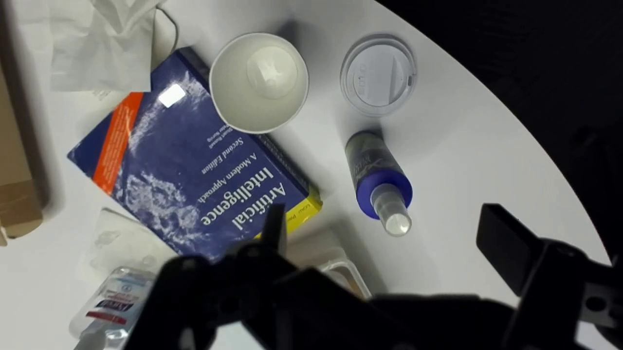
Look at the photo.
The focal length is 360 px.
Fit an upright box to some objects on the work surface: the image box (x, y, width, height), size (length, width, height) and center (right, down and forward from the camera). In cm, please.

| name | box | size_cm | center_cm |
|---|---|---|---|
| blue spray bottle | [346, 131, 67, 105] | [4.4, 3.5, 19.5] | [6.1, -0.8, 35.0] |
| white plastic cup lid | [340, 35, 77, 82] | [8.2, 8.1, 2.3] | [7.4, -11.2, 39.9] |

